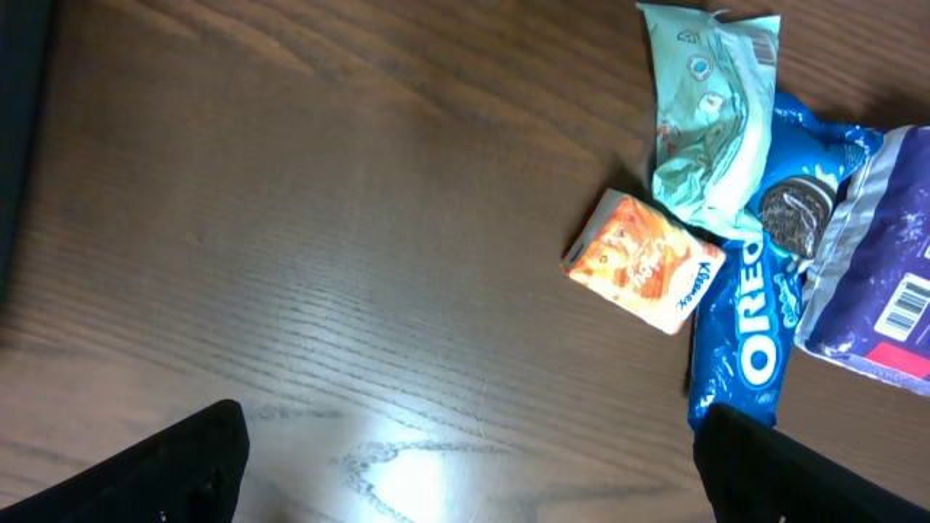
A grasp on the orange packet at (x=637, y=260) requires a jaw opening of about 5.1 centimetres.
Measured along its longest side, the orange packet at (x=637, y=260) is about 7.3 centimetres.
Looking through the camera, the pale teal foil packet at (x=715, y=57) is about 22.9 centimetres away.
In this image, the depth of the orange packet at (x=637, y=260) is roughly 24.8 centimetres.
